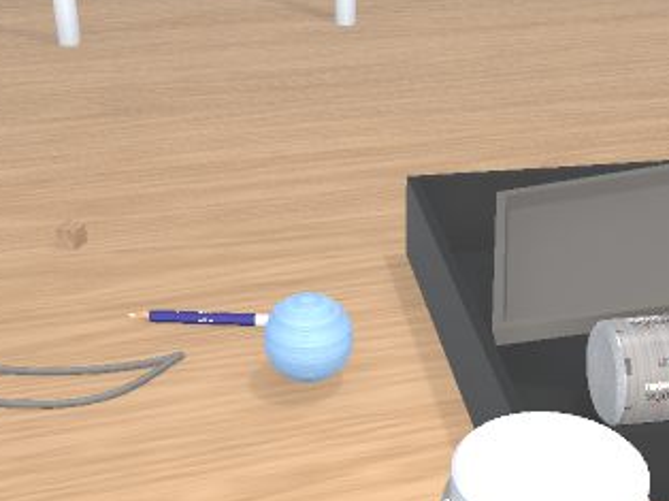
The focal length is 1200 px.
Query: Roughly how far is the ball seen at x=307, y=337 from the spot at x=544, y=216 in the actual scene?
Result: 25.7 cm.
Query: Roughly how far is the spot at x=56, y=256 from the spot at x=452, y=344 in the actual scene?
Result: 39.3 cm.
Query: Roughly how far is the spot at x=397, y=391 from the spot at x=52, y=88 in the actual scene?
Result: 77.8 cm.
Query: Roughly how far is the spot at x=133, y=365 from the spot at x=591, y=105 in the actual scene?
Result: 72.7 cm.
